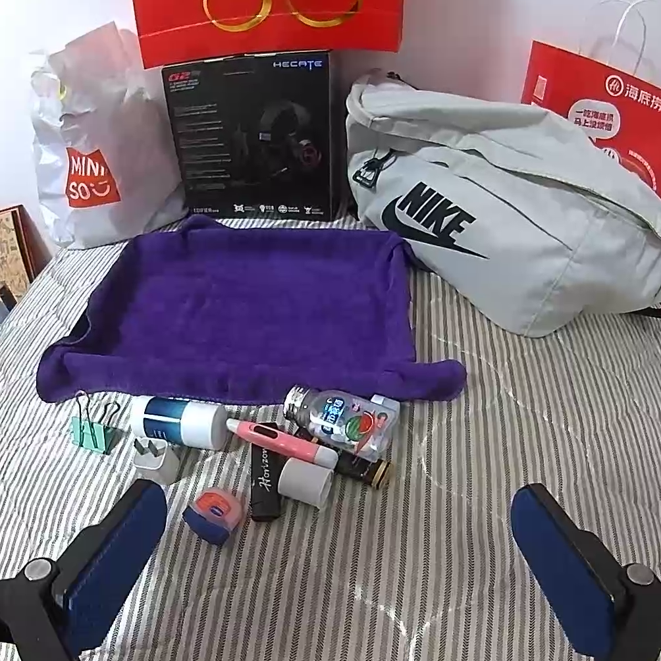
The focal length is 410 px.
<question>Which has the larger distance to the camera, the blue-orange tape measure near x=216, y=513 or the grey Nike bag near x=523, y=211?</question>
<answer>The grey Nike bag</answer>
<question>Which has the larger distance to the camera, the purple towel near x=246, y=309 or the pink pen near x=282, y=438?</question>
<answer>The purple towel</answer>
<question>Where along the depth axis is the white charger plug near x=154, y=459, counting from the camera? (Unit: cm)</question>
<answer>27.2 cm</answer>
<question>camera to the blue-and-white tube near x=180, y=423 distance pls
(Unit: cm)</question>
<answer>28.7 cm</answer>
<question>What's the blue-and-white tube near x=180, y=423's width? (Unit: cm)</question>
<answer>3.6 cm</answer>
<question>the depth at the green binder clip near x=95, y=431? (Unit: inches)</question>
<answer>11.8 in</answer>
